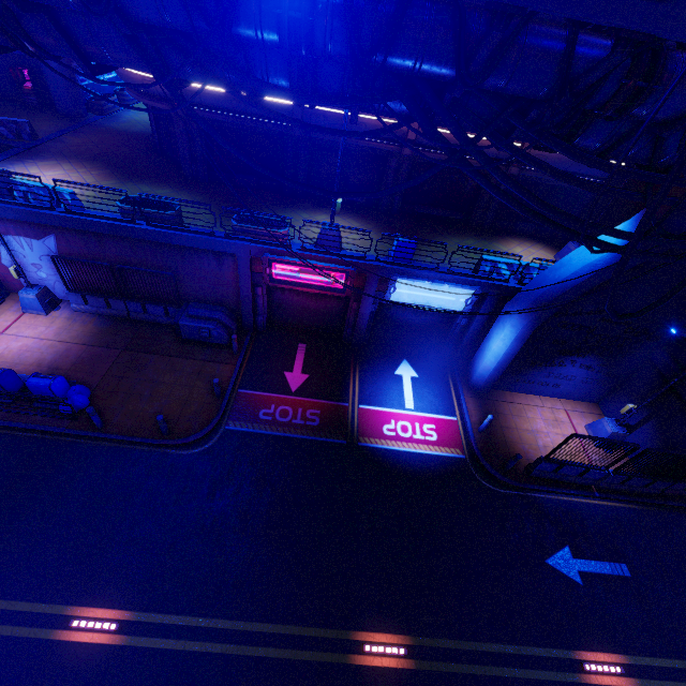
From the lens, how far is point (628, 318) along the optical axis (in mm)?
3846

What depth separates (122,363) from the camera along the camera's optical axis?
14211 mm

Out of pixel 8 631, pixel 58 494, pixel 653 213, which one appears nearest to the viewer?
pixel 653 213

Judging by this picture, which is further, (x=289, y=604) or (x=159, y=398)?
(x=159, y=398)

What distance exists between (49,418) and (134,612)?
7294mm

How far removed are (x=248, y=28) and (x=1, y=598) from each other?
547 inches

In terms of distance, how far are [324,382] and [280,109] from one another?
11.9 meters

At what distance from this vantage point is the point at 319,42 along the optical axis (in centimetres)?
491

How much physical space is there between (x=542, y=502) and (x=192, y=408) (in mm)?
13712

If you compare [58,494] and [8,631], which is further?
[58,494]

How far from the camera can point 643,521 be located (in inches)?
507

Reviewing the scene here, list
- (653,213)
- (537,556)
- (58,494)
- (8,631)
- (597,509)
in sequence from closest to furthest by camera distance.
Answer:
1. (653,213)
2. (8,631)
3. (58,494)
4. (537,556)
5. (597,509)

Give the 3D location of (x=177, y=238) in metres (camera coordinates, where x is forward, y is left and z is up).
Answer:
(13.37, 6.45, 4.07)

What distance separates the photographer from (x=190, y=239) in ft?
43.9

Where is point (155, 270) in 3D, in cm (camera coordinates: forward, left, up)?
(1433, 781, 302)

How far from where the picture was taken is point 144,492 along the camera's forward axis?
11.1 meters

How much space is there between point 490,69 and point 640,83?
7.60 ft

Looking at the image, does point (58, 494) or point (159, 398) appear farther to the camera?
point (159, 398)

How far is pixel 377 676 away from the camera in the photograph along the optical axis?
883 centimetres

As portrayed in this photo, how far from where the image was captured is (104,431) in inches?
476

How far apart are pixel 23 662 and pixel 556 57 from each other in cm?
1603

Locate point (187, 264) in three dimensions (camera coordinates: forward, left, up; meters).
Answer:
(14.51, 6.60, 3.33)

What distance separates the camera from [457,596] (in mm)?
10312
